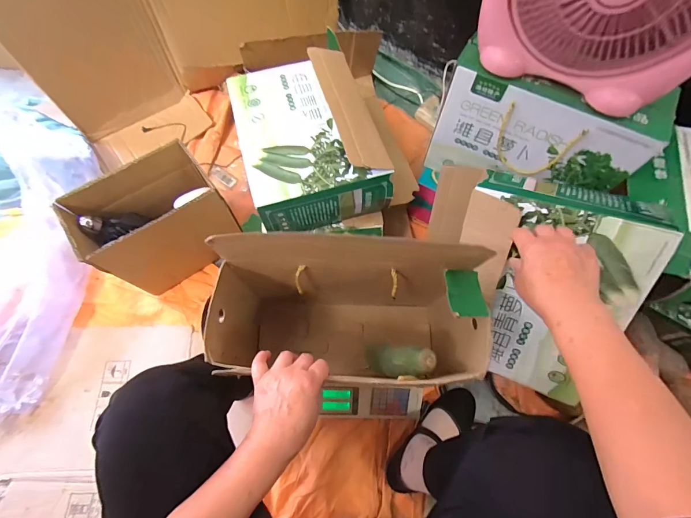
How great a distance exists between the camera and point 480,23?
559mm

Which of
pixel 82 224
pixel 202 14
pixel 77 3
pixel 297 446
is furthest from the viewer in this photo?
pixel 202 14

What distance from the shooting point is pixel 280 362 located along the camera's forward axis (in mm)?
427

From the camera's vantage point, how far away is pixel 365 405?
717mm

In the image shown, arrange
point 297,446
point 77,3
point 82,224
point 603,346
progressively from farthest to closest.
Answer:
point 77,3, point 82,224, point 297,446, point 603,346

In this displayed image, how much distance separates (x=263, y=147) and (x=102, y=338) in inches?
22.99

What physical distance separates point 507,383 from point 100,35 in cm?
128.4

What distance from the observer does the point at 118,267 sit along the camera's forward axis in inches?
26.28

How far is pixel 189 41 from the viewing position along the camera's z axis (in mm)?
980

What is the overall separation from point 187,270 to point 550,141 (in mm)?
819

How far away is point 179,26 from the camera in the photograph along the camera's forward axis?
941 millimetres

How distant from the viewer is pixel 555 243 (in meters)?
0.375

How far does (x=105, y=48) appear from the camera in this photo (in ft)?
2.867

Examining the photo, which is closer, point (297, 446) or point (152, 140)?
point (297, 446)

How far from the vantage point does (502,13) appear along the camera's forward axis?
0.527 m

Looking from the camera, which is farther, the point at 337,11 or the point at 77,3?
the point at 337,11

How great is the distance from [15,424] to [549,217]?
1.106m

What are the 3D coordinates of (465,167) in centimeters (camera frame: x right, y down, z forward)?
(23.4, -17.7, 66.4)

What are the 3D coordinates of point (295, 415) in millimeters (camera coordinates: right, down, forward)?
(-55, 172, 375)

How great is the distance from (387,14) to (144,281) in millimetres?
1011

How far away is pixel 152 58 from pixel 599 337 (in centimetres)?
120.3

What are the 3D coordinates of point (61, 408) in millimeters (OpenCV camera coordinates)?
(-638, 335, 765)

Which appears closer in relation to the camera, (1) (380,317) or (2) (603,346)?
(2) (603,346)
